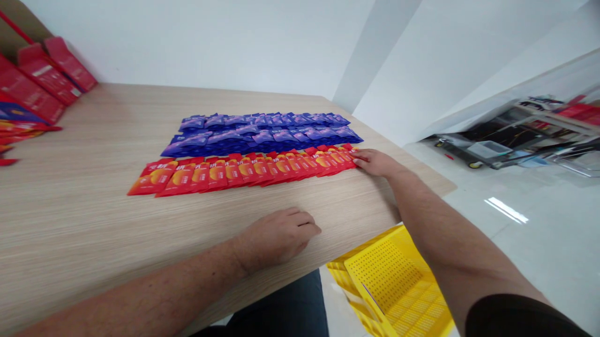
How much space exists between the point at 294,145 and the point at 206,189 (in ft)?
0.903

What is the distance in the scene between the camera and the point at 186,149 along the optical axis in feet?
1.205

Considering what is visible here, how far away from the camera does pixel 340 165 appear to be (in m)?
0.423

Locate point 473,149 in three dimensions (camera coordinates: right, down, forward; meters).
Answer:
(2.206, -0.334, 1.829)

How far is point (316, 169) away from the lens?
39.4cm

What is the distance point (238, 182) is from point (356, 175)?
12.70 inches

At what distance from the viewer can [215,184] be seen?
1.046ft

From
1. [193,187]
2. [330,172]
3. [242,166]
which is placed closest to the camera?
[193,187]

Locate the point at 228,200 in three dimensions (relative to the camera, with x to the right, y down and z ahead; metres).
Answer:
(-0.145, 0.088, 0.307)

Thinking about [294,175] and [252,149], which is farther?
[252,149]

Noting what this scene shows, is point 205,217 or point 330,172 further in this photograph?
point 330,172

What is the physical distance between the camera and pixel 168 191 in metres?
0.296

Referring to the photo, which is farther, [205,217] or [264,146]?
[264,146]

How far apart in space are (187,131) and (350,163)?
20.31 inches

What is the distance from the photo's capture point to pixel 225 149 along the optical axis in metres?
0.400

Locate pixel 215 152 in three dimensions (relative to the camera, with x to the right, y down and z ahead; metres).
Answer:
(-0.227, -0.060, 0.405)

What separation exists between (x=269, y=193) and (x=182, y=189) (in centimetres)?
17.8

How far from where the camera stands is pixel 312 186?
37.5 cm

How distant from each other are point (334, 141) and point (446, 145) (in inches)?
102.85

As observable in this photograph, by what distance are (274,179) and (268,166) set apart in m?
0.053

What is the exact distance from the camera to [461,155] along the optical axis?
1.949 m

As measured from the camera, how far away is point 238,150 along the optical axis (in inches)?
16.17

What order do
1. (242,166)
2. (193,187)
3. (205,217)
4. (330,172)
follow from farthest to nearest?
(330,172)
(242,166)
(193,187)
(205,217)
